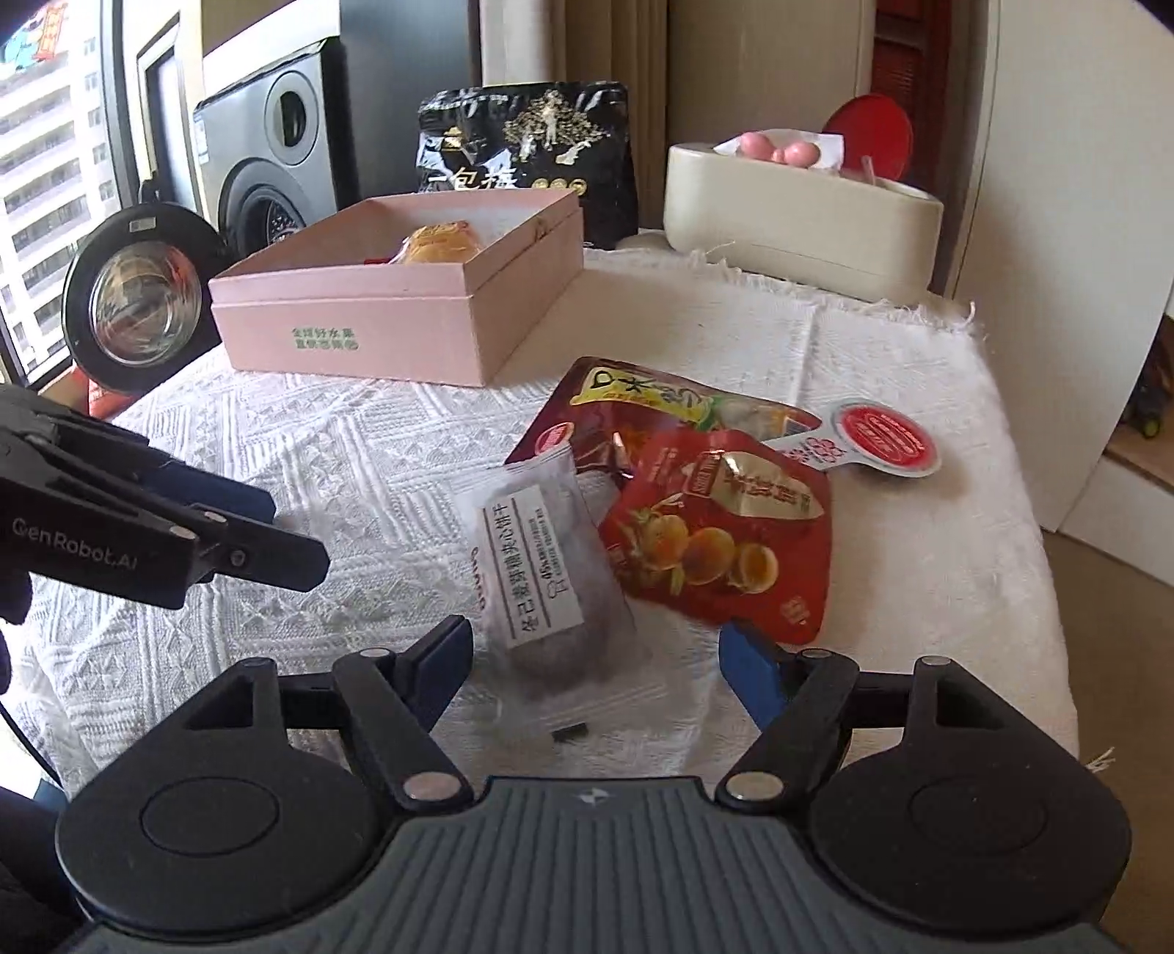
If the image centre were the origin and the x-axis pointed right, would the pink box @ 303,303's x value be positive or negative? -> Negative.
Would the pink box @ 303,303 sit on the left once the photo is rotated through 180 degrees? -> No.
